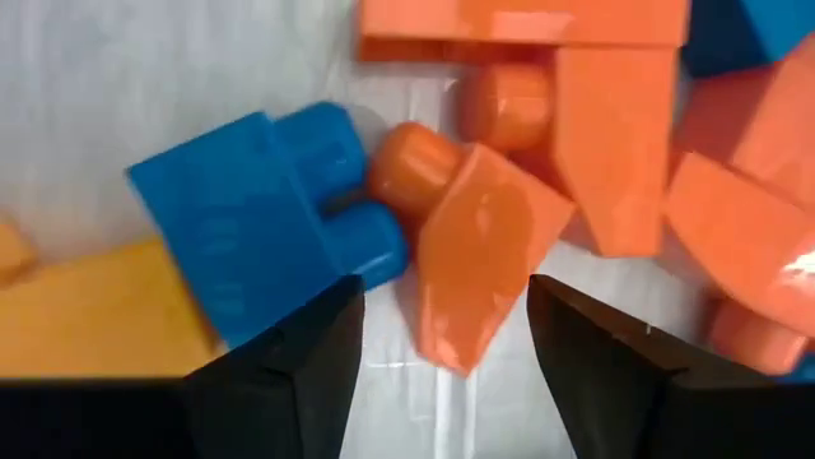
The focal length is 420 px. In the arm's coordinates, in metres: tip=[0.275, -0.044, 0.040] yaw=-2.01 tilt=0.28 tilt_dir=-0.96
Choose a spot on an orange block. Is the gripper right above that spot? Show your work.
Orange block: at (490, 216)
Spot straight below the gripper: (433, 283)
Error right in the image ≈ 0.016 m
Error up in the image ≈ 0.020 m
Image right, in the arm's axes = (cos(yaw), sin(yaw)) = (cos(-2.01), sin(-2.01)) = (-0.425, -0.905)
Image up, in the arm's axes = (-sin(yaw), cos(yaw)) = (0.905, -0.425)
Move = error right · image right + error up · image up = 0.016 · (-0.425, -0.905) + 0.020 · (0.905, -0.425) = (0.011, -0.023) m
Goal = tip + move = (0.275, -0.044) + (0.011, -0.023) = (0.286, -0.067) m
Length of the move = √(0.011² + (-0.023)²) = 0.025 m
Lined up (within 0.02 m)? 0.025 ≥ 0.02, so no
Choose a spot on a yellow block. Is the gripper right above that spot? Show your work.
Yellow block: at (99, 319)
Spot straight below the gripper: (433, 283)
Error right in the image ≈ -0.092 m
Error up in the image ≈ -0.006 m
Image right, in the arm's axes = (cos(yaw), sin(yaw)) = (cos(-2.01), sin(-2.01)) = (-0.425, -0.905)
Image up, in the arm's axes = (-sin(yaw), cos(yaw)) = (0.905, -0.425)
Move = error right · image right + error up · image up = -0.092 · (-0.425, -0.905) + (-0.006) · (0.905, -0.425) = (0.034, 0.086) m
Goal = tip + move = (0.275, -0.044) + (0.034, 0.086) = (0.309, 0.042) m
Length of the move = √(0.034² + 0.086²) = 0.092 m
Lined up (within 0.02 m)? 0.092 ≥ 0.02, so no
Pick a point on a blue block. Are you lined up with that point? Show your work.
Blue block: at (236, 189)
Spot straight below the gripper: (433, 283)
Error right in the image ≈ -0.054 m
Error up in the image ≈ 0.029 m
Image right, in the arm's axes = (cos(yaw), sin(yaw)) = (cos(-2.01), sin(-2.01)) = (-0.425, -0.905)
Image up, in the arm's axes = (-sin(yaw), cos(yaw)) = (0.905, -0.425)
Move = error right · image right + error up · image up = -0.054 · (-0.425, -0.905) + 0.029 · (0.905, -0.425) = (0.049, 0.037) m
Goal = tip + move = (0.275, -0.044) + (0.049, 0.037) = (0.324, -0.007) m
Length of the move = √(0.049² + 0.037²) = 0.061 m
Lined up (within 0.02 m)? 0.061 ≥ 0.02, so no
